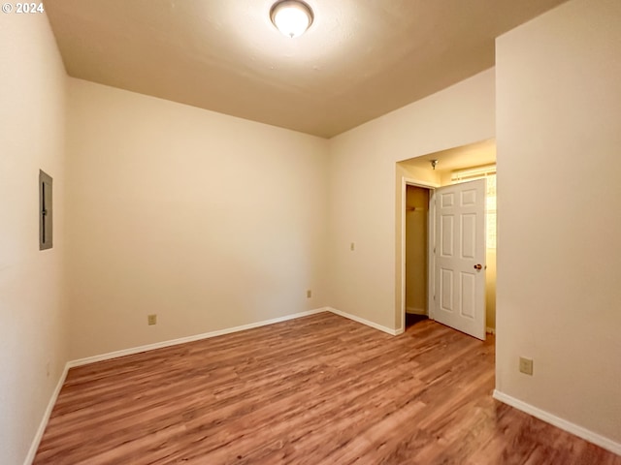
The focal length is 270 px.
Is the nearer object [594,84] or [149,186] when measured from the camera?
[594,84]

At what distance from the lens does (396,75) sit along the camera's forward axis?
261 centimetres

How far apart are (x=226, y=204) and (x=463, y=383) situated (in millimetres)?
3173

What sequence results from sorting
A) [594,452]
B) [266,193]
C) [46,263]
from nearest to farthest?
[594,452] < [46,263] < [266,193]

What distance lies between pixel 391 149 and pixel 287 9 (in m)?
2.13

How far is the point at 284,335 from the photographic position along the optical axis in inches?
137

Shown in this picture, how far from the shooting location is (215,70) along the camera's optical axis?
2.52 m

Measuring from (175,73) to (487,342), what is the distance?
4.44 m

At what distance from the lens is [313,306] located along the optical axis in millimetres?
4383

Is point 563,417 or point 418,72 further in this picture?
point 418,72

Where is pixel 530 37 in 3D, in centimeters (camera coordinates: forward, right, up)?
(196, 159, 141)

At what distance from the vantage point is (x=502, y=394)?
212 centimetres

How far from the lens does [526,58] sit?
6.50 feet

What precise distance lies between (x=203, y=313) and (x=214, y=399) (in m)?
1.36

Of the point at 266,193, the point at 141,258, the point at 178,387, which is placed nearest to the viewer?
the point at 178,387

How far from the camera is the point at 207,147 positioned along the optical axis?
3.38m

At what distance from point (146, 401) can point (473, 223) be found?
392 cm

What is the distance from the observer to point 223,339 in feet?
10.9

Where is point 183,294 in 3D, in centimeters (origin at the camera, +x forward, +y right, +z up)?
(323, -151, -75)

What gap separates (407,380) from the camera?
2432 millimetres

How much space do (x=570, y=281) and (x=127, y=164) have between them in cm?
398

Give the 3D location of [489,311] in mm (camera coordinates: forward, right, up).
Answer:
(3592, 2370, -1047)
